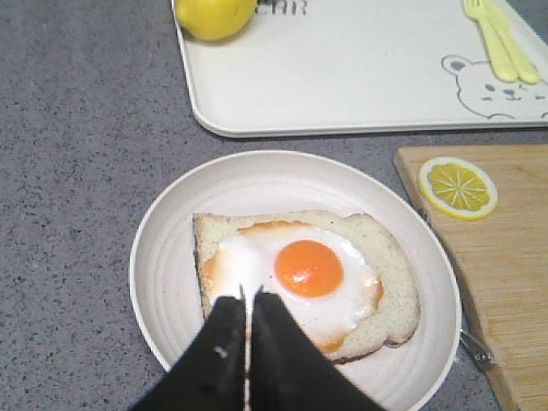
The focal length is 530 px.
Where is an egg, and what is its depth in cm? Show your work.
Pixel: (298, 261)
Opposite edges: (220, 244), (373, 311)
Apparent span = √((373 − 220)² + (311 − 244)²) = 167 px
Actual span ≈ 10.0 cm
Distance = focal length × actual span / apparent span = 530 × 10.0 / 167 = 31.7 cm
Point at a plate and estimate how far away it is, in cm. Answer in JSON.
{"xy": [249, 183], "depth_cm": 38.5}
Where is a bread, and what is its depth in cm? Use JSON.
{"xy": [391, 325], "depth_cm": 31.9}
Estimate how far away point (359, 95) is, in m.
0.484
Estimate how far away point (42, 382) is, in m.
0.288
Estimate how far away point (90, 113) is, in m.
0.422
